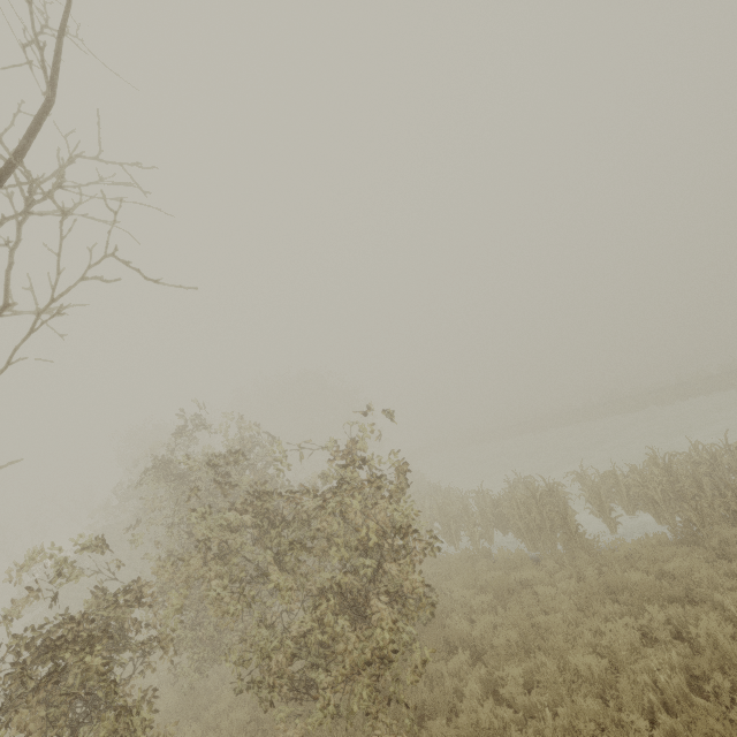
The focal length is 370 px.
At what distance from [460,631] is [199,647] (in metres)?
6.26

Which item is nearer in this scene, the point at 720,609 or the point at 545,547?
the point at 720,609

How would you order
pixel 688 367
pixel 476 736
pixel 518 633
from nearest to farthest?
pixel 476 736 → pixel 518 633 → pixel 688 367

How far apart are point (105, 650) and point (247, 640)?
1.89 metres

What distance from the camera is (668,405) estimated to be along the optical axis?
30.0 metres

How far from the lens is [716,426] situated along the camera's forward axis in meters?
21.1

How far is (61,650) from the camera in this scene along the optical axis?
4207 mm

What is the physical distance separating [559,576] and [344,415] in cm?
3298

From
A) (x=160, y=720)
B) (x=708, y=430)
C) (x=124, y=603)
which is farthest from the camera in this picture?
(x=708, y=430)

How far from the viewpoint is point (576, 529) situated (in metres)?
10.0

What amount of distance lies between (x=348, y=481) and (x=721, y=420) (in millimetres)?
26444

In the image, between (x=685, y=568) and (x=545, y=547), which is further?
(x=545, y=547)

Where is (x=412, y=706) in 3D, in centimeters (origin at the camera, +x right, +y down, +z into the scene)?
(67, 508, 554)

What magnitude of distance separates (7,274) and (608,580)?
10806mm

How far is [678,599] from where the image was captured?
275 inches

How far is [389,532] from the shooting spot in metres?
6.59

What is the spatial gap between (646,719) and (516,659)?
1.83m

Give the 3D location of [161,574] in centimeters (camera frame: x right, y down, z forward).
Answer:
(-321, 319, 573)

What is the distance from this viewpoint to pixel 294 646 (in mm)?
5836

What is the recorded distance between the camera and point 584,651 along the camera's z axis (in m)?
6.25

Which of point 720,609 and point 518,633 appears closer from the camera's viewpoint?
point 720,609

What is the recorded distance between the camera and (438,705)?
6.32 m

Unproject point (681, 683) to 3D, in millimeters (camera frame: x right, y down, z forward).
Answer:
(4312, 4344, 5082)
